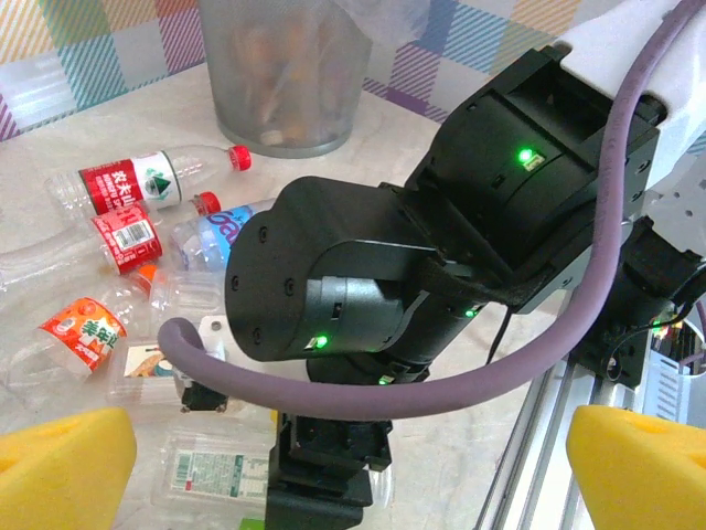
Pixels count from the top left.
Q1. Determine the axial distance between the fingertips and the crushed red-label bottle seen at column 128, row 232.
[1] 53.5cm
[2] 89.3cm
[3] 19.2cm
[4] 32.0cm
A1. 4

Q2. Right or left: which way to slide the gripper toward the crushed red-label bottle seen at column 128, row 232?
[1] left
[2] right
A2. 1

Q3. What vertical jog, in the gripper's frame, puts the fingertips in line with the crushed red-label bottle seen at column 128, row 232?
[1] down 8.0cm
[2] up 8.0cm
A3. 1

